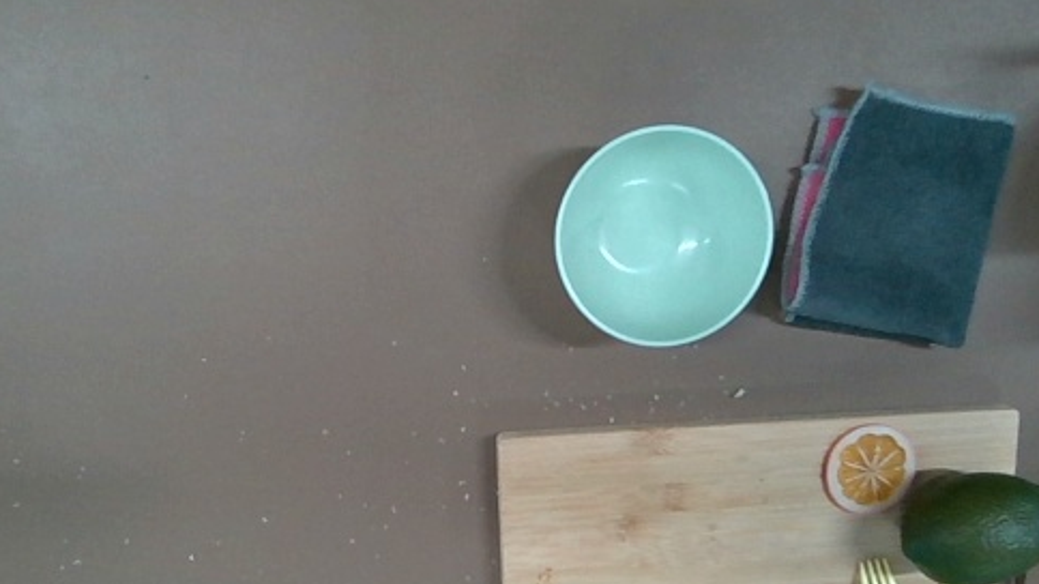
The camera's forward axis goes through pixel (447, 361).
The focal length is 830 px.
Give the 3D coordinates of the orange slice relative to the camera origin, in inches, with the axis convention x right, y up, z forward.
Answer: (10.3, -2.6, 20.3)
